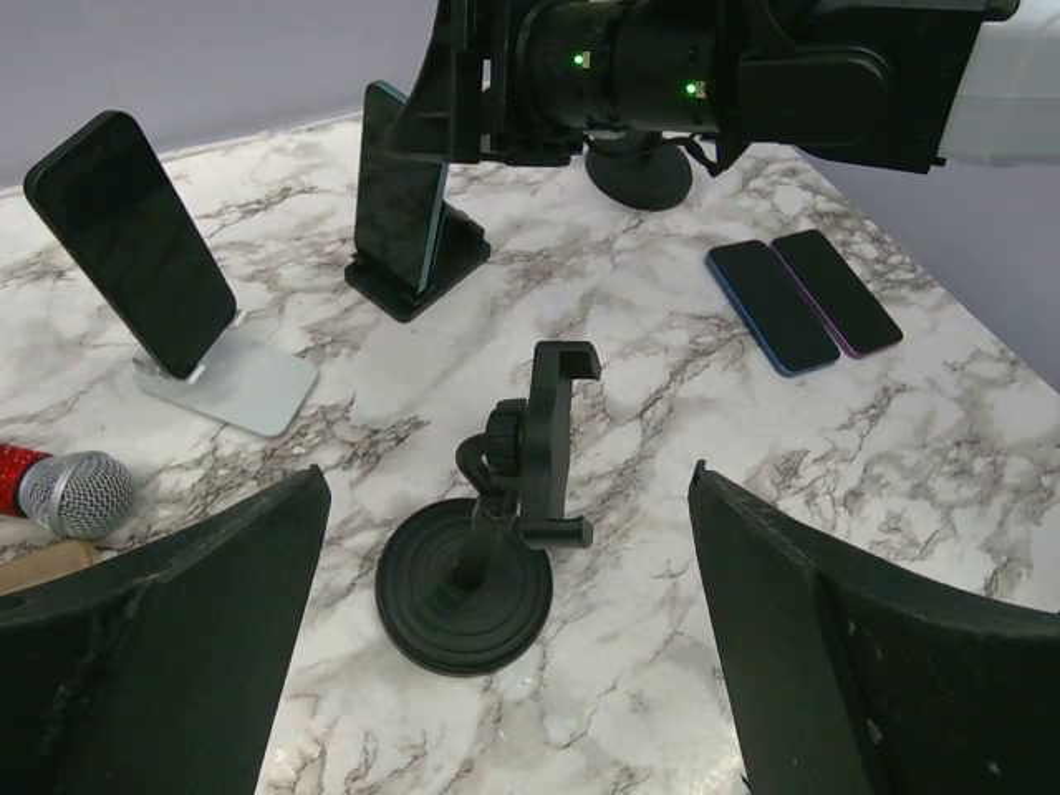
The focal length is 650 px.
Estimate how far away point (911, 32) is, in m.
0.22
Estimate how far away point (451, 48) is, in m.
0.32
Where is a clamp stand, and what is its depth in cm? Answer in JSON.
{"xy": [650, 181], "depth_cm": 64.9}
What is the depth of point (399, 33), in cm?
60.9
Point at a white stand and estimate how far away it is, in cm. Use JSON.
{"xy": [249, 385], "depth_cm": 45.3}
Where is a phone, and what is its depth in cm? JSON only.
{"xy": [101, 191], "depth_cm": 32.4}
